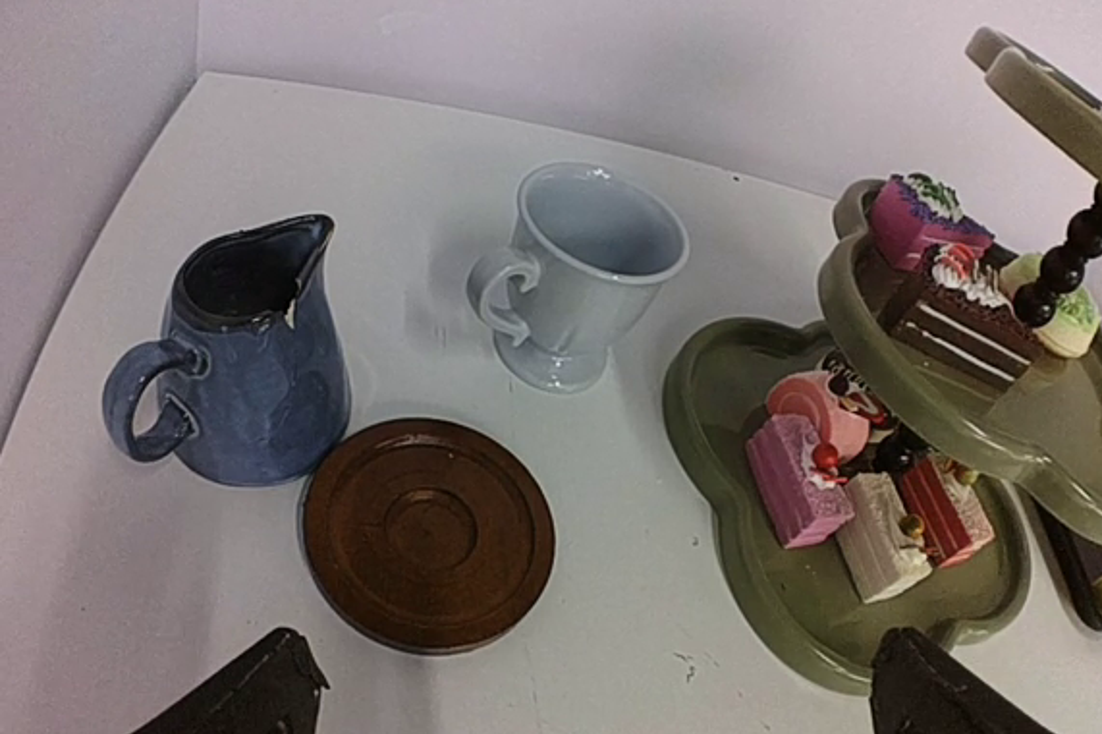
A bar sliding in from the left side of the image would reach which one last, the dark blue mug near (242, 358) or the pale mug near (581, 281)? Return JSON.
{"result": "the pale mug"}
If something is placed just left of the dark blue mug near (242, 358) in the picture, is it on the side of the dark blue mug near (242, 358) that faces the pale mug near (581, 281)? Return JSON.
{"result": "no"}
